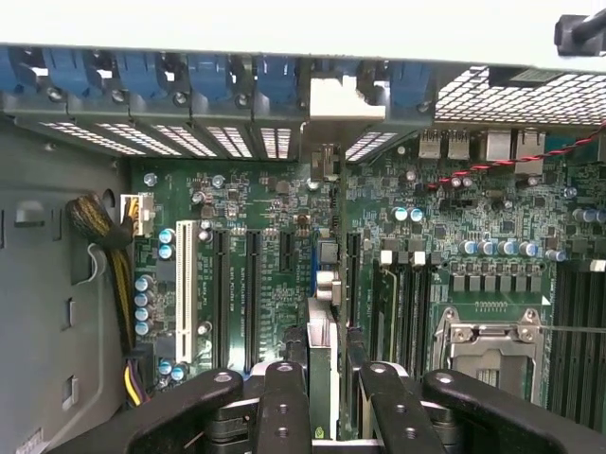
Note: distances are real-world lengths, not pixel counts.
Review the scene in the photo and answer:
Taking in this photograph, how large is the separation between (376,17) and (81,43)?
6.5 cm

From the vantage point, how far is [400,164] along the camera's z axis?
0.236 metres

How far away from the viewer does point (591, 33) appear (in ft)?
0.280

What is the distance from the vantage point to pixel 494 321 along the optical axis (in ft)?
0.804

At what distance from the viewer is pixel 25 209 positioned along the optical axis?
0.469 ft

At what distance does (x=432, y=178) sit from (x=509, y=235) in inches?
2.54

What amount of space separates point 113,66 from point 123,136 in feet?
0.156

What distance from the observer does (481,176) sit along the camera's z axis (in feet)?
0.784

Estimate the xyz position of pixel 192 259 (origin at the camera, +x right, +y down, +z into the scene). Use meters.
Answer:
(-0.065, 0.017, 0.223)

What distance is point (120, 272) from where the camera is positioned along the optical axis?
21.3cm

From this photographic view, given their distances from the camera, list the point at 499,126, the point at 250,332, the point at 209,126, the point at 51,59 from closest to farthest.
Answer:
the point at 51,59 → the point at 209,126 → the point at 499,126 → the point at 250,332

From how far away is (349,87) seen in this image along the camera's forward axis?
0.112 meters

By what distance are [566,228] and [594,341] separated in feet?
0.262

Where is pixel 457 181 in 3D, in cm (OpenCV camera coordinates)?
(9.5, -3.1, 22.6)

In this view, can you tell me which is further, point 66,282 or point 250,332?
point 250,332

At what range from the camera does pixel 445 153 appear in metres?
0.227

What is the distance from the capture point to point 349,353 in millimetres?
128

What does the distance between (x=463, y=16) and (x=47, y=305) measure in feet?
0.603

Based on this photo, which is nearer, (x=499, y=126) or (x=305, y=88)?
(x=305, y=88)

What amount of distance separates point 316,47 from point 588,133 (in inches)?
8.36

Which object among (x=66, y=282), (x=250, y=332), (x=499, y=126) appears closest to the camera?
(x=66, y=282)

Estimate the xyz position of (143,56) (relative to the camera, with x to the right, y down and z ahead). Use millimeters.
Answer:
(-46, -51, 106)
